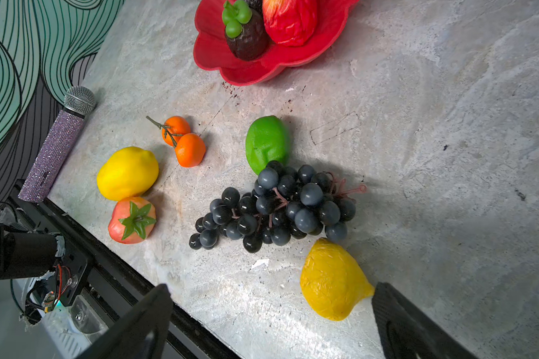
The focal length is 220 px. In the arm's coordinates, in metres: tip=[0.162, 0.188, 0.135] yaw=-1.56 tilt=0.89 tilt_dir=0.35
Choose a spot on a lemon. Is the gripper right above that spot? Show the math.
Lemon: pixel (332, 279)
Spot straight below the gripper: (310, 278)
Offset right in the image: about 0.016 m
Offset up in the image: about 0.001 m
Image right, in the arm's axes = (cos(yaw), sin(yaw)) = (cos(-1.56), sin(-1.56)) = (0.011, -1.000)
Image up, in the arm's axes = (-sin(yaw), cos(yaw)) = (1.000, 0.011)
Move = offset right * image right + offset up * image up = 0.016 * (0.011, -1.000) + 0.001 * (1.000, 0.011) = (0.001, -0.016) m
Target = tip + move = (0.162, 0.188) + (0.001, -0.016) = (0.163, 0.172) m
Distance to move = sqrt(0.001^2 + (-0.016)^2) = 0.016 m
Lined up (within 0.02 m)? 0.016 < 0.02, so yes
